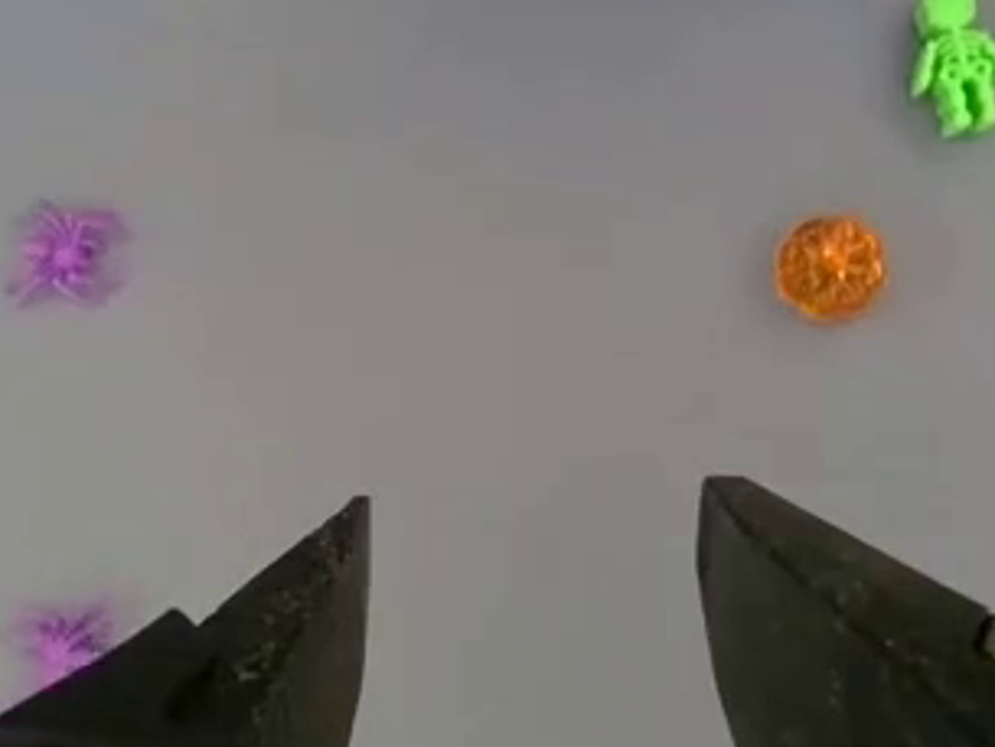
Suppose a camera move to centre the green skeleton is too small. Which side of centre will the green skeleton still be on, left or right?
right
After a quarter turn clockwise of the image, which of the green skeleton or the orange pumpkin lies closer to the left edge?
the orange pumpkin
